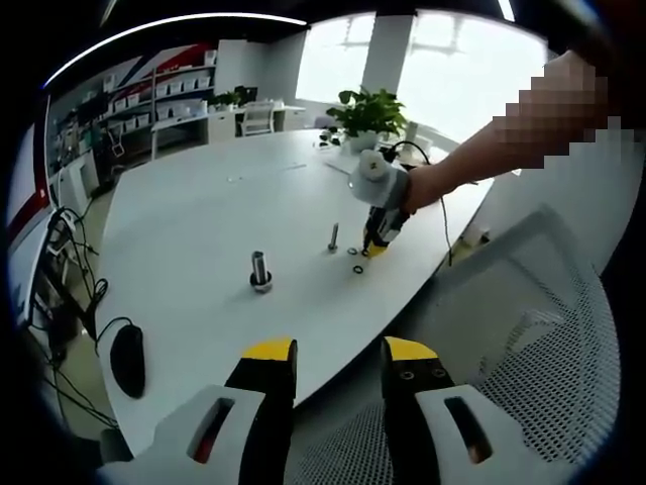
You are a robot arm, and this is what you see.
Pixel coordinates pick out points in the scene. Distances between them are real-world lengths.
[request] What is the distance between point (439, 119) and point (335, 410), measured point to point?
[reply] 122.1 inches
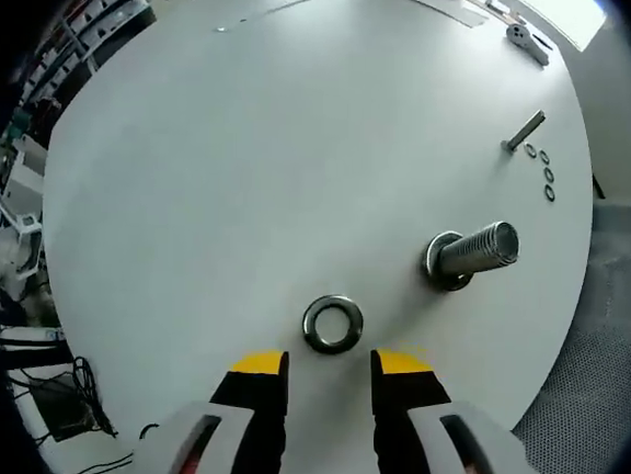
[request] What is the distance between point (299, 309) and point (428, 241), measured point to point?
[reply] 3.8 inches
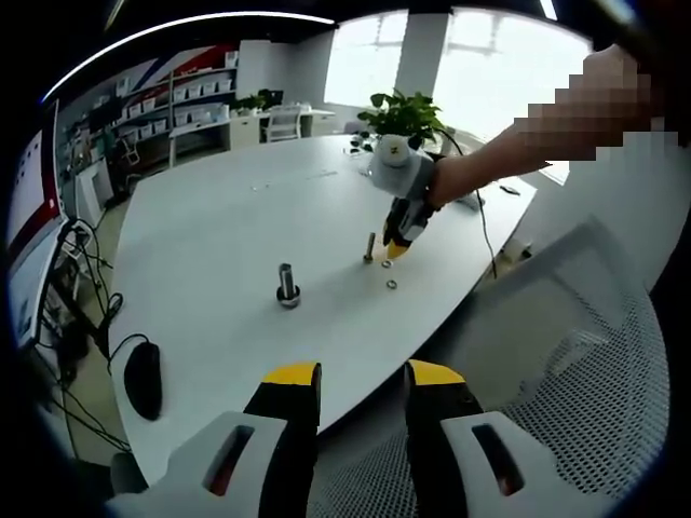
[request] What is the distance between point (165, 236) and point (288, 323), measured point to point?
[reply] 15.7 inches
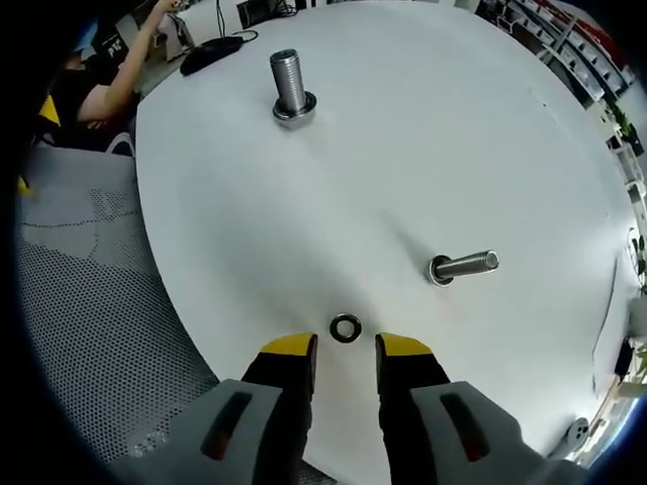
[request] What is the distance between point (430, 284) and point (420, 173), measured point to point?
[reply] 3.5 inches
